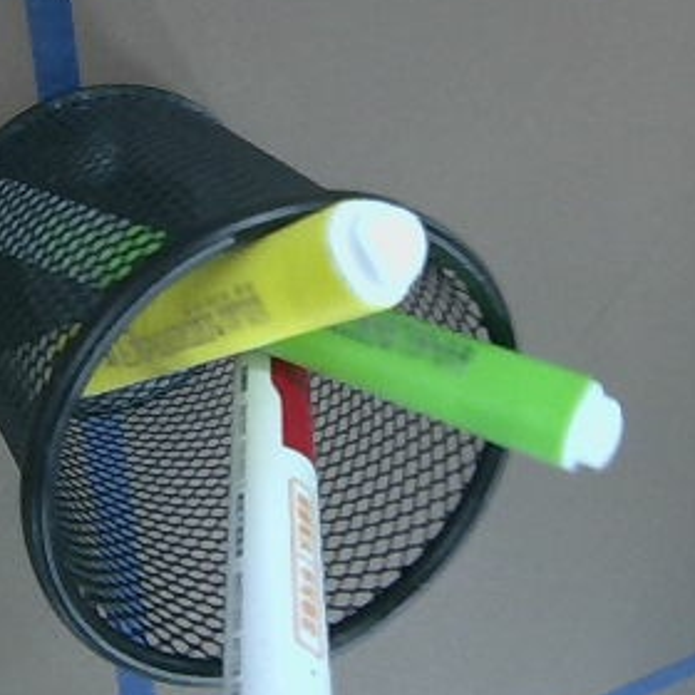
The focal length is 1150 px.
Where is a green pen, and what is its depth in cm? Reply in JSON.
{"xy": [534, 408], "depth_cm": 17.2}
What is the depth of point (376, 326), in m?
0.18
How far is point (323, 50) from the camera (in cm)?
27.3
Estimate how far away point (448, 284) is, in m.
0.20
